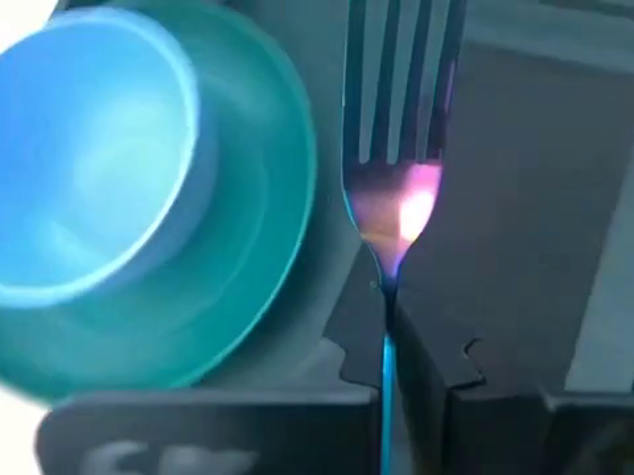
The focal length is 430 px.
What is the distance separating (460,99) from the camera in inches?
9.73

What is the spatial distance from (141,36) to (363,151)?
0.179 m

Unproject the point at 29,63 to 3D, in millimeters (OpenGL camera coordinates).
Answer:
(-157, 95, -244)

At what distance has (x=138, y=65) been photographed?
9.64 inches

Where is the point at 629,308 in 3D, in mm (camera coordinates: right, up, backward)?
(152, -34, -196)

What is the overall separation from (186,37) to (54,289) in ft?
0.588

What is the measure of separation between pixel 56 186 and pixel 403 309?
0.851ft

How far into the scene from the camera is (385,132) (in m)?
0.096

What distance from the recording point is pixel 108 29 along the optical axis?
235mm

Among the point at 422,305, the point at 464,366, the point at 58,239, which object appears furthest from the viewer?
the point at 58,239

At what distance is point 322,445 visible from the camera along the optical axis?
34mm

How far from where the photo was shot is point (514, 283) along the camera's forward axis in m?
0.214

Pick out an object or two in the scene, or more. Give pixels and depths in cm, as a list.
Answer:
- fork (395,205): 9.6 cm

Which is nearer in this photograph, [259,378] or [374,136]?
[374,136]

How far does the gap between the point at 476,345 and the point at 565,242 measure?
0.577 ft

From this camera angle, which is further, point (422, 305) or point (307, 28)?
point (307, 28)

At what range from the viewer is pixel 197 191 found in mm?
207

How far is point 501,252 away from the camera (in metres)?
0.220
